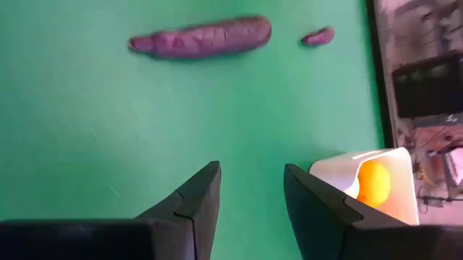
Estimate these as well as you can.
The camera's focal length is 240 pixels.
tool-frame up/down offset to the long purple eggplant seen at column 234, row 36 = up by 6cm
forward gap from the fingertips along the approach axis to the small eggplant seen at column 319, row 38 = 29cm
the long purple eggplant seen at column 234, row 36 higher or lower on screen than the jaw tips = higher
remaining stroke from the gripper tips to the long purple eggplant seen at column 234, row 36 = 18cm
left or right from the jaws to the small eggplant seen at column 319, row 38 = right
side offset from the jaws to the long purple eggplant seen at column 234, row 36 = left by 1cm
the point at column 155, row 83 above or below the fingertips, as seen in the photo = above
